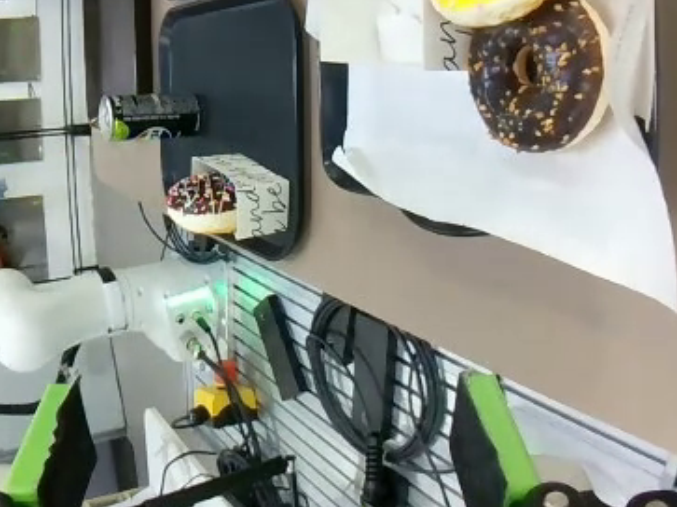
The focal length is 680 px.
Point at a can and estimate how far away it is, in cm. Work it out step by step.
Pixel: (127, 116)
Opposite edges: (99, 118), (200, 114)
Size in pixels = sqrt((200 - 99)^2 + (118 - 114)^2) = 101 px
True size: about 11.8 cm
Depth = focal length * true size / size in pixels = 680 * 11.8 / 101 = 79.4 cm
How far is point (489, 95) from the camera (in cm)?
34.8
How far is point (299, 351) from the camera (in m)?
0.946
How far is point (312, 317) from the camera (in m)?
0.906
